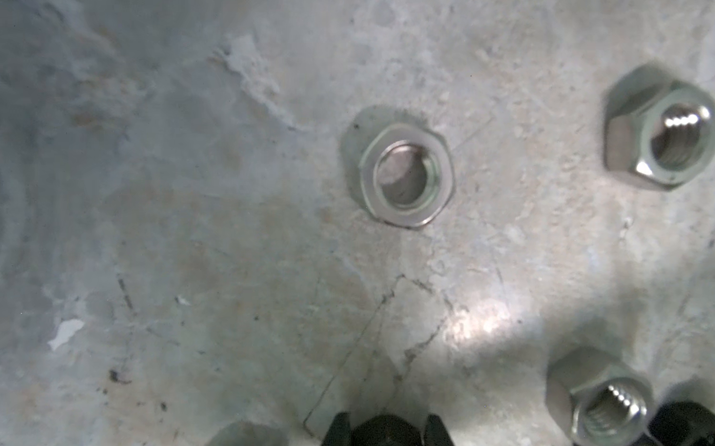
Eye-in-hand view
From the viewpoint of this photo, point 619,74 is 3.1 in away.
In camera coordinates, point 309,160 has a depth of 3.3 in.
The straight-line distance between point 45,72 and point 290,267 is 2.7 in.
